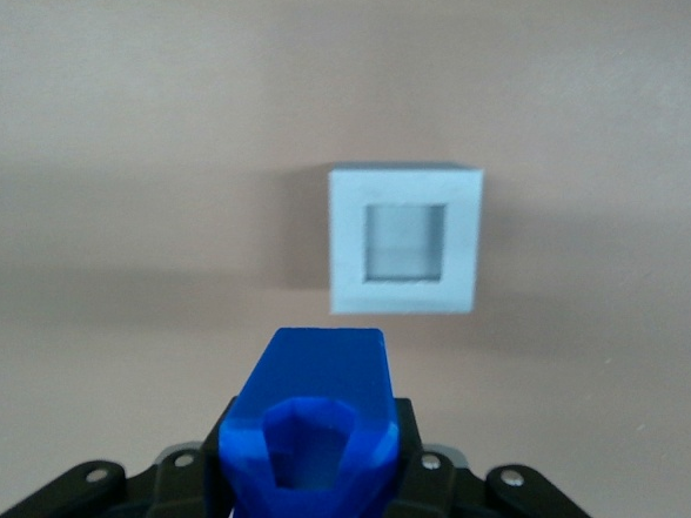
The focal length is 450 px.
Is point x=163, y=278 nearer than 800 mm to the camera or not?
yep
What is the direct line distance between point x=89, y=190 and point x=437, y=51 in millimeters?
~278 mm
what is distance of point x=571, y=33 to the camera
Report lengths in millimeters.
~315 mm
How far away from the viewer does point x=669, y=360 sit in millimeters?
~386 mm
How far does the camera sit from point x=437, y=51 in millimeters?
~318 mm
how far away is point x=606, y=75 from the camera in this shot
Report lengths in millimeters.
~323 mm
